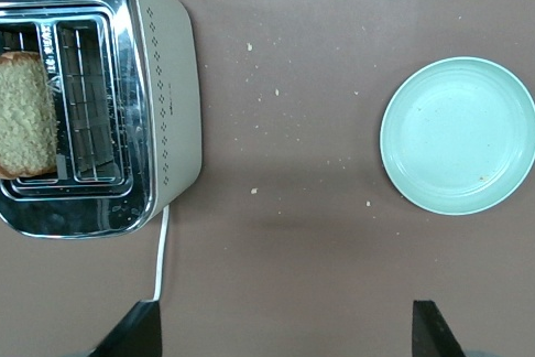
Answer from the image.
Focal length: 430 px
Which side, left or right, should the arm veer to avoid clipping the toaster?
right
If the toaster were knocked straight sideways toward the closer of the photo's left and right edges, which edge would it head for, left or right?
left
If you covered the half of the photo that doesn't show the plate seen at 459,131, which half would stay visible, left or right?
right
